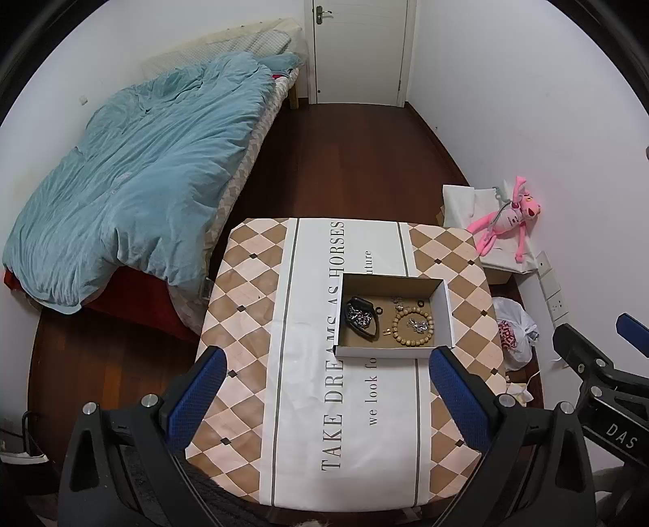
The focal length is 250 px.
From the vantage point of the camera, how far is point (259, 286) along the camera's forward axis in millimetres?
463

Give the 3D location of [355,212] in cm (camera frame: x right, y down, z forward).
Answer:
(13.8, -30.6, 118.0)

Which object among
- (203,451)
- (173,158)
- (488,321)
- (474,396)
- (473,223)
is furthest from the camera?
(473,223)

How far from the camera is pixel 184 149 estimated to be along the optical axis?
0.516 metres

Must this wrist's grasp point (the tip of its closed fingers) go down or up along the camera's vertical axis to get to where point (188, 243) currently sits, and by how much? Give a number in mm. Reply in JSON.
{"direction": "up", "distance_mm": 97}

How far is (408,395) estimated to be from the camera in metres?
0.355

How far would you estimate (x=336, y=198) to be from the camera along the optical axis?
4.044 feet

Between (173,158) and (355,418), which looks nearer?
(355,418)

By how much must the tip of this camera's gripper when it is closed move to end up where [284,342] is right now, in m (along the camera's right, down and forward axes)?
(-0.072, 0.078, 0.276)

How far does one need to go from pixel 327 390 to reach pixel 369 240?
311 millimetres

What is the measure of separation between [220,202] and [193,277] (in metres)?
0.245

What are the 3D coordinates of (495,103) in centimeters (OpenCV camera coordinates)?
(80.6, -82.2, 76.9)

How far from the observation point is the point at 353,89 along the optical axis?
72.88 inches

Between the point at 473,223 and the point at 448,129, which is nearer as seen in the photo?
the point at 473,223

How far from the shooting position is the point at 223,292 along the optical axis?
18.00 inches

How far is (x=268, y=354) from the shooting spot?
394 mm

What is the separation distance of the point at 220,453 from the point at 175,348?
0.682m

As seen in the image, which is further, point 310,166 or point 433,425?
point 310,166

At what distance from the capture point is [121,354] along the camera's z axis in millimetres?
791

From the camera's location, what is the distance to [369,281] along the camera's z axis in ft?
1.341

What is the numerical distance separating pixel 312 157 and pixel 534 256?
1.336 meters

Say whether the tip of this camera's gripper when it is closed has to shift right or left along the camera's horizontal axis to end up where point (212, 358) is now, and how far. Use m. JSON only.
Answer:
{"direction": "left", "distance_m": 0.049}

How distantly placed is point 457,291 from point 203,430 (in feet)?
1.756

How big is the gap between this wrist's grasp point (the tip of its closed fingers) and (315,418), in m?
0.281

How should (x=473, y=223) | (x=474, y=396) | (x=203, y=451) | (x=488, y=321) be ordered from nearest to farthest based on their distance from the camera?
1. (x=474, y=396)
2. (x=203, y=451)
3. (x=488, y=321)
4. (x=473, y=223)

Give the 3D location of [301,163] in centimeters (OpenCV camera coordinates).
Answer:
(-15.1, -68.6, 141.3)

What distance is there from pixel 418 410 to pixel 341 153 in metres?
1.516
